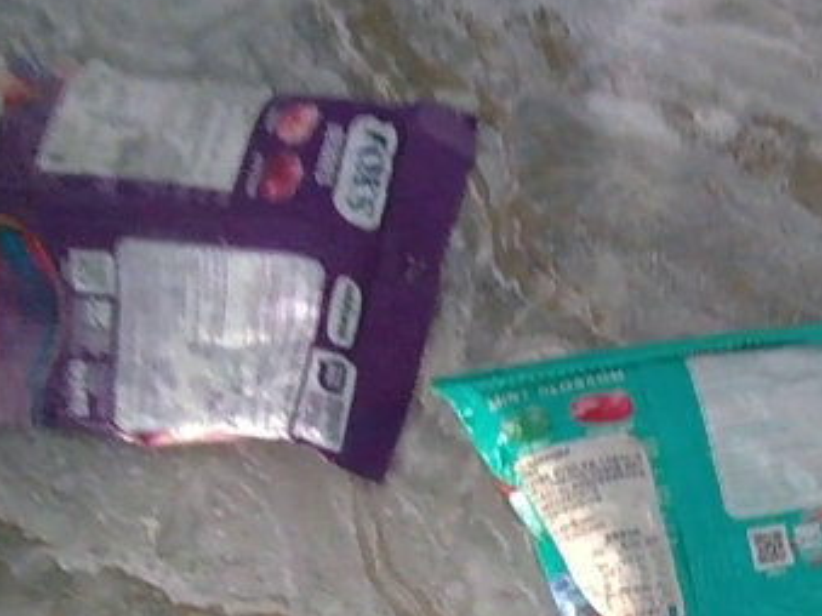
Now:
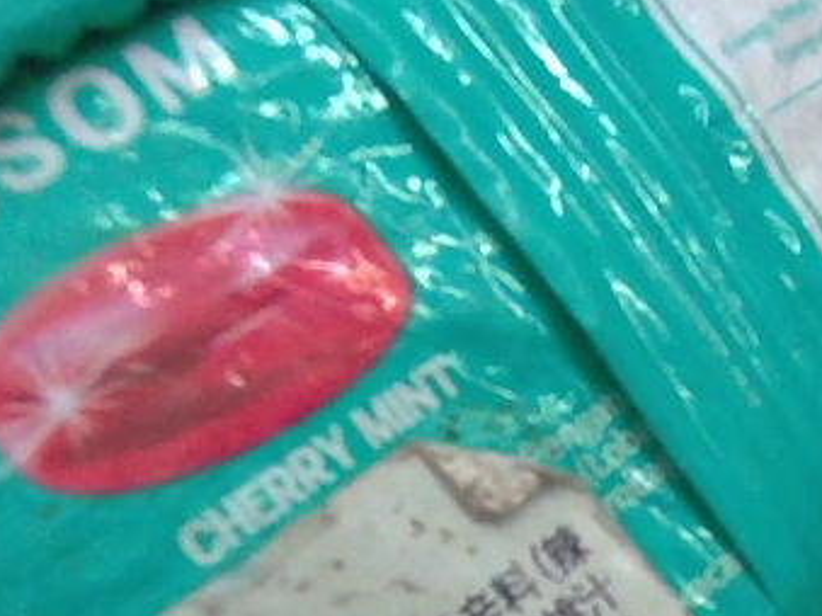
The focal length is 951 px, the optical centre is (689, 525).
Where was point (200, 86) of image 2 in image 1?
out of view
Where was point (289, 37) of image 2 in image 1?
out of view
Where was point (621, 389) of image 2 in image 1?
moved
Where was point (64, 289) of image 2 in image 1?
out of view
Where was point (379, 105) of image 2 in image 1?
out of view
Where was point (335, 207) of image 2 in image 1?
out of view
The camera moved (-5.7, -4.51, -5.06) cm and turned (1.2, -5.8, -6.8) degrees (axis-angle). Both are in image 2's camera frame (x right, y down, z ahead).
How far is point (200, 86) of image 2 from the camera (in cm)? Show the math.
Match in image 1: out of view, so can't triangulate
Depth by eye ≈ 4.8 cm
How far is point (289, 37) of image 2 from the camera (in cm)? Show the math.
Match in image 1: out of view, so can't triangulate
Depth by eye ≈ 5.0 cm
